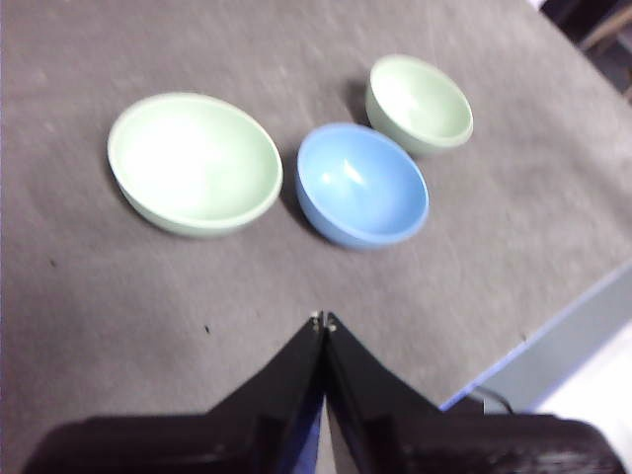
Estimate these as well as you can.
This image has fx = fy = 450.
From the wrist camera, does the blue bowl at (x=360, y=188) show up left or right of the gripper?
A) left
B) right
B
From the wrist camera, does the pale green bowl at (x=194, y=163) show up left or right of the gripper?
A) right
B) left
B
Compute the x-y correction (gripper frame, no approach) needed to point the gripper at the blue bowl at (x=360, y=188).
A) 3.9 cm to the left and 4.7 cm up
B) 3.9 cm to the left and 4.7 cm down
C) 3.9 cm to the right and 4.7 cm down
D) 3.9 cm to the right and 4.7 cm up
C
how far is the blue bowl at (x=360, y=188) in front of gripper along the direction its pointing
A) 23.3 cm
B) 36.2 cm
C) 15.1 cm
B
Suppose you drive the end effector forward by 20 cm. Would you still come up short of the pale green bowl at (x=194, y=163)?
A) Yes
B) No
A
